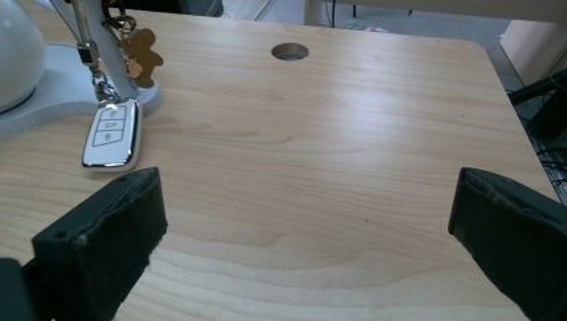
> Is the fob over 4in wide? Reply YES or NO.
NO
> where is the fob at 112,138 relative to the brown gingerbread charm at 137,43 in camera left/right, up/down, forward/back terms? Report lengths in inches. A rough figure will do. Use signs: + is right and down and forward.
[0, 3, -1]
